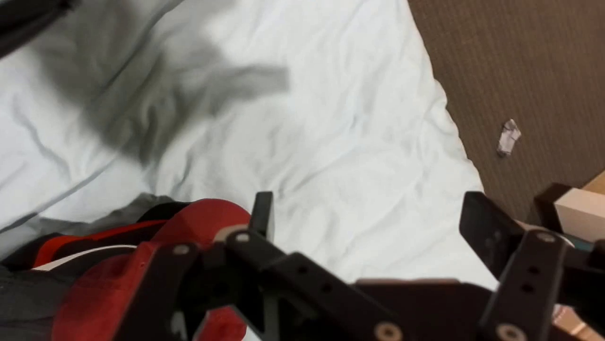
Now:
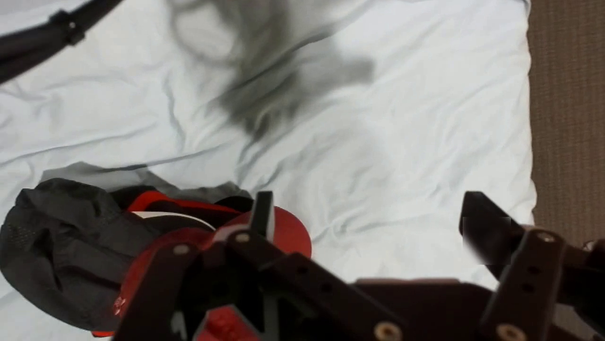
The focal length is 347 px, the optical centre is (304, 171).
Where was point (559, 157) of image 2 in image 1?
[455, 59]
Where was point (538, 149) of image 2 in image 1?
[436, 57]
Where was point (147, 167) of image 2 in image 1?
[38, 215]
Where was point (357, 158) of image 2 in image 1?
[265, 119]
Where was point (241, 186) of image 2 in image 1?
[157, 193]
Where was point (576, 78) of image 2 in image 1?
out of view
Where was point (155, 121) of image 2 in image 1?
[23, 161]
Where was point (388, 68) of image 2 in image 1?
[259, 15]
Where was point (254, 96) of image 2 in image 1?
[128, 92]
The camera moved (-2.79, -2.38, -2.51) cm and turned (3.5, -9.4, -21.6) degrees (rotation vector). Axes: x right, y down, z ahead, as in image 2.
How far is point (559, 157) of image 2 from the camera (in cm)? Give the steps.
Same point in image 1: (455, 59)
Lens distortion: small
Without the rotation = (455, 59) rotated by (-3.5, 9.4, 21.6) degrees = (555, 151)
Shift in y = 151 - 157 = -6 px, too small to triangulate
Depth: about 139.0 cm
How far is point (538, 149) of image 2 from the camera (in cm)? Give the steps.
Same point in image 1: (436, 57)
Lens distortion: small
Without the rotation = (436, 57) rotated by (-3.5, 9.4, 21.6) degrees = (535, 142)
Shift in y = 142 - 149 = -7 px, too small to triangulate
Depth: about 137.6 cm
